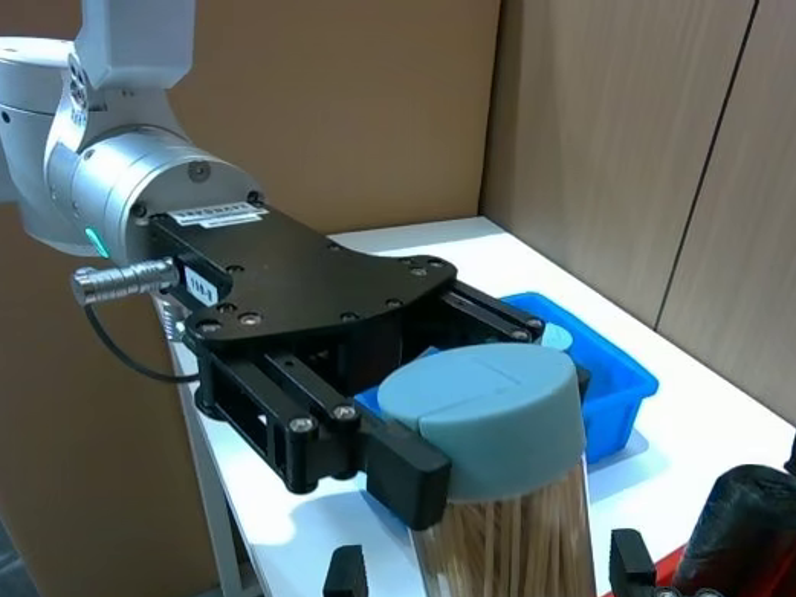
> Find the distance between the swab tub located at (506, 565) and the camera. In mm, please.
~141mm
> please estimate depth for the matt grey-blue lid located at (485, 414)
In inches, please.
~5.1in
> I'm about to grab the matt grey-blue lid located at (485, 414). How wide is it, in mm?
~39mm
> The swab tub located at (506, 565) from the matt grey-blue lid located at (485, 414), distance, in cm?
~3.9cm
